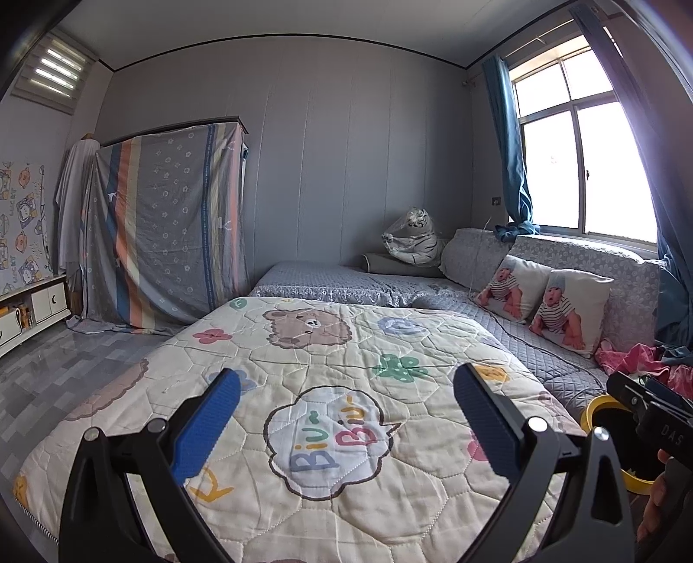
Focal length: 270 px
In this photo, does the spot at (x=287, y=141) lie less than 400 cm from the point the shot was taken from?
Yes.

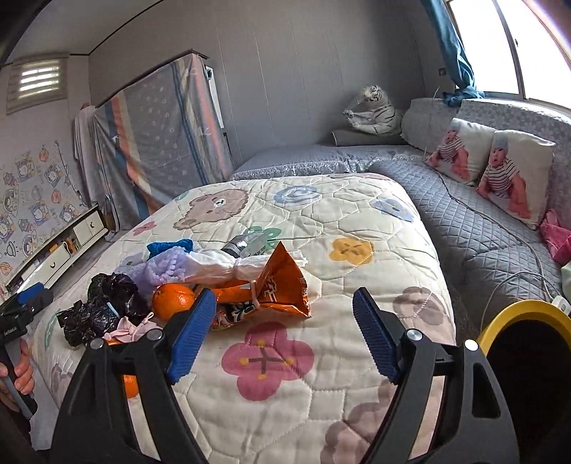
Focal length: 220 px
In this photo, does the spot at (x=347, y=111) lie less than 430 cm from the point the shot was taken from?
Yes.

